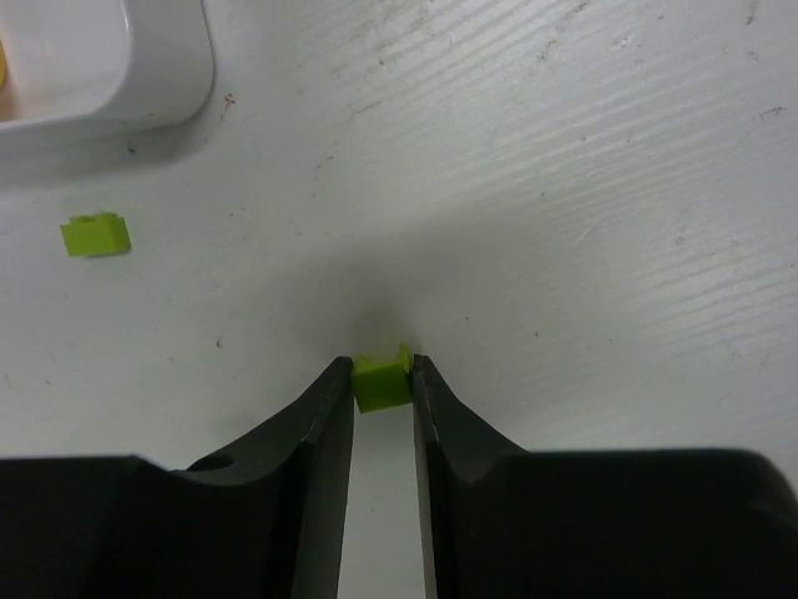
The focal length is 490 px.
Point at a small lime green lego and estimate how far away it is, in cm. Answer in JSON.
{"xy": [97, 233], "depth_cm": 14.4}
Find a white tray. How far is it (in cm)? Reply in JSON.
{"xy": [97, 68], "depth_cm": 13.5}
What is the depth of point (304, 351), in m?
0.156
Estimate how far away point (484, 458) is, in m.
0.075
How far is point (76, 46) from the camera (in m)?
0.134
